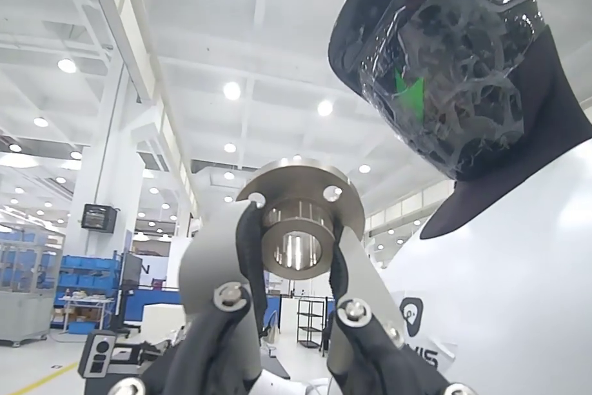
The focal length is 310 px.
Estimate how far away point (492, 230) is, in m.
0.22
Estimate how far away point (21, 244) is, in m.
4.89
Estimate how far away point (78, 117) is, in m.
5.42
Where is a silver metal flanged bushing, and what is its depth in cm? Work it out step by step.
Location: (309, 197)
Endpoints: (264, 231), (358, 193)
Apparent span = √((358 - 264)² + (231 - 193)²) = 101 px
Real span ≈ 3.9 cm
Depth = focal length · real span / apparent span = 310 · 3.9 / 101 = 12.0 cm
